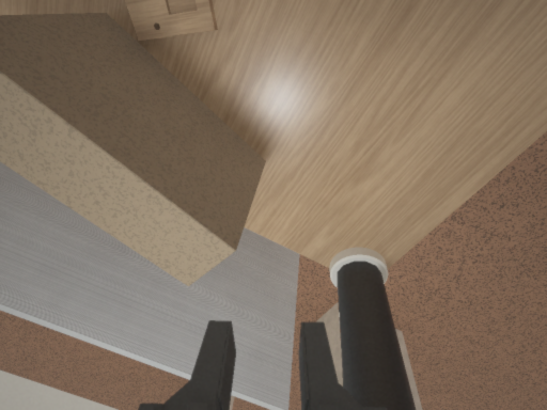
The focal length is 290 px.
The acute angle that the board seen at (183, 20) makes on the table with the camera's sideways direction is 7 degrees.
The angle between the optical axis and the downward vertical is 35 degrees.
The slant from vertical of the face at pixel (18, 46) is 0 degrees.
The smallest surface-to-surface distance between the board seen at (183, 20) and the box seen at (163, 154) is 0.5 centimetres.
